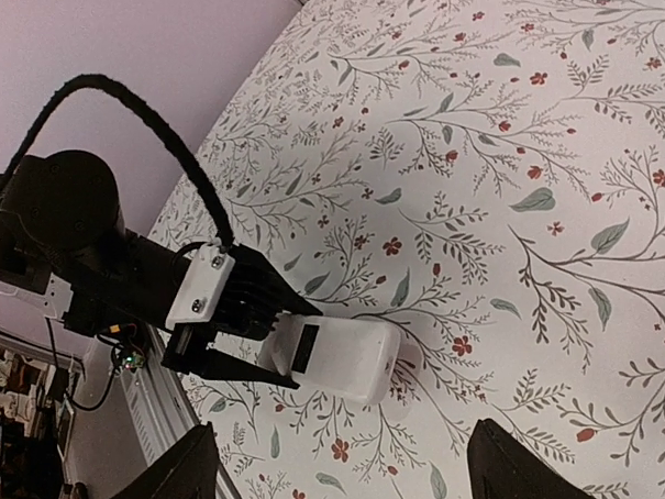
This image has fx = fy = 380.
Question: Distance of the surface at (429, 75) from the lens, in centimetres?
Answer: 36.2 cm

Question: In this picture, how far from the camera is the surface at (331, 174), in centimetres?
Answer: 39.9 cm

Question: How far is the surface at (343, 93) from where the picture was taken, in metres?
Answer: 0.450 m

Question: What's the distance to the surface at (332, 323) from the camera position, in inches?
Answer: 10.3 in

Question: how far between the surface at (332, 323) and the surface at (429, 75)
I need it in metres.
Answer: 0.278 m

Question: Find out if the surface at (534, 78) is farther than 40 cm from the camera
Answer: No

